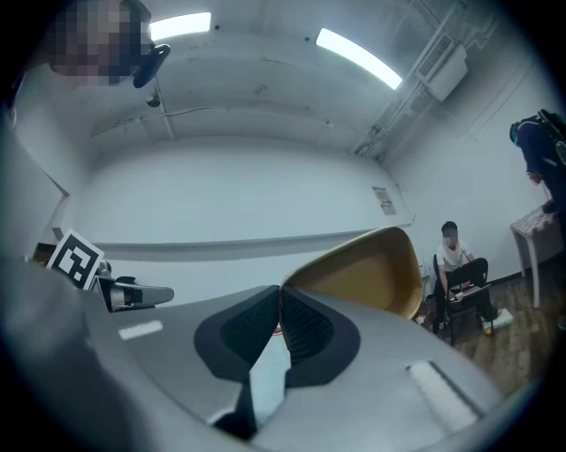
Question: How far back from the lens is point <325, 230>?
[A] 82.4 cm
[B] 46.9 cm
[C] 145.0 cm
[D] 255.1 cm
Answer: [C]

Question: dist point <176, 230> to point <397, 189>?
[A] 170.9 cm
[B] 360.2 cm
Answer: [B]

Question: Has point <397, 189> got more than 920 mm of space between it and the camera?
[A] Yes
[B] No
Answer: [A]

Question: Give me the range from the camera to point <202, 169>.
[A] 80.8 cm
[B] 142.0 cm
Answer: [B]

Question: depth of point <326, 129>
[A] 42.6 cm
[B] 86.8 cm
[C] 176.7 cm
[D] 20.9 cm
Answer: [C]

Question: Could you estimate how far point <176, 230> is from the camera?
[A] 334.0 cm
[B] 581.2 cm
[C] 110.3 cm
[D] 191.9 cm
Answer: [C]

